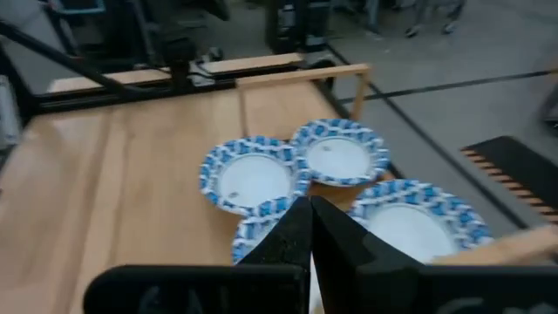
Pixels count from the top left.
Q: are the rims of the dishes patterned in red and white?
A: no, blue and white
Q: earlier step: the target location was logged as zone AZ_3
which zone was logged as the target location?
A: zone AZ_3
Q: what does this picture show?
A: a black gripper above a wooden table with several blue-rimmed white dishes on it.
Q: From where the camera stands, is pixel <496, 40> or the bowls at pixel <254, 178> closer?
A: bowls at pixel <254, 178>
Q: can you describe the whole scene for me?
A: a dark gripper reaches in from the bottom over a light wooden tabletop holding several white dishes with blue patterned rims. there's some dark equipment along the back of the table, and a grey floor is visible behind and to the right.
